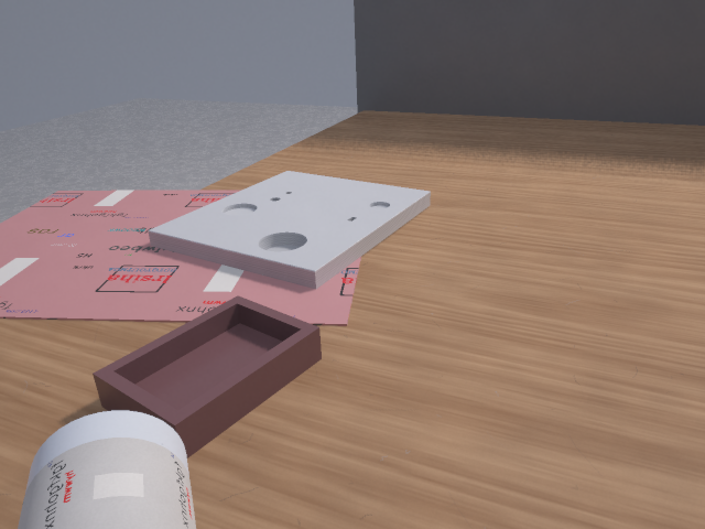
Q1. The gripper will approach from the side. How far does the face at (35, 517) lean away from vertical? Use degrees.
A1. About 54°.

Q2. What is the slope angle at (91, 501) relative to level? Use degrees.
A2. About 2°.

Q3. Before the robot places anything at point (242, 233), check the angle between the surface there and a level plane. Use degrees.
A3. About 0°.

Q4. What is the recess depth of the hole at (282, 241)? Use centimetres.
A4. About 1.1 cm.

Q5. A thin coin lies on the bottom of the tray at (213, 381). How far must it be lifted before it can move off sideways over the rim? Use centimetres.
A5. About 1.4 cm.

